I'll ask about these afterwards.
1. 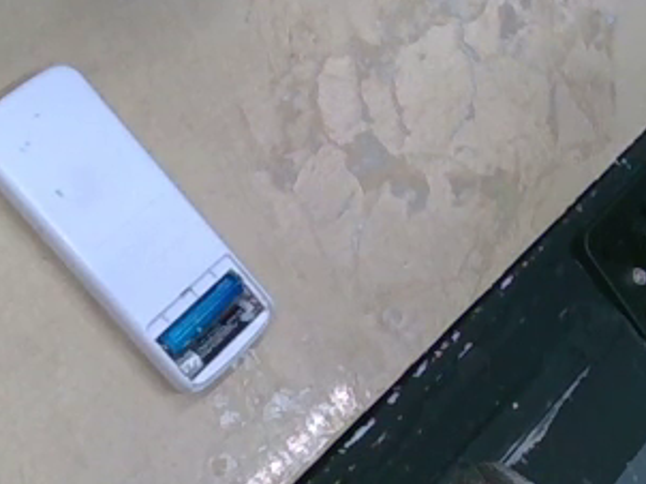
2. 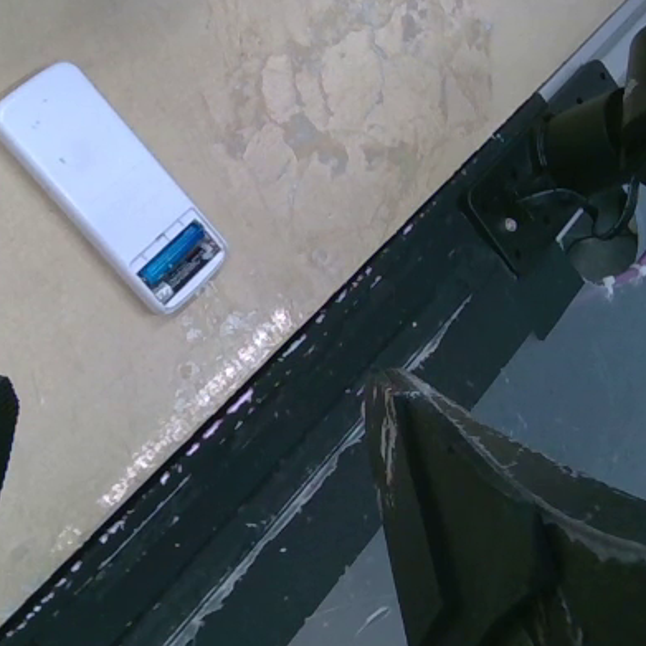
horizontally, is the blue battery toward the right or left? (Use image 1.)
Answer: left
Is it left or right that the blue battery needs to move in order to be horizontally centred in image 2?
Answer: right
